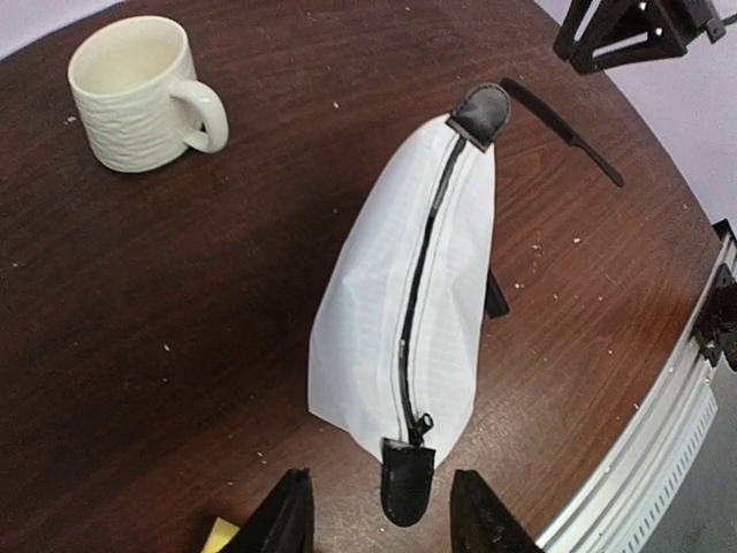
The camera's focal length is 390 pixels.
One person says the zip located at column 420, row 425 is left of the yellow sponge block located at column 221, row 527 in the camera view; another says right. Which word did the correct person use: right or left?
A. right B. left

A

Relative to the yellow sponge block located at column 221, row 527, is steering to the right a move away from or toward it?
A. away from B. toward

A

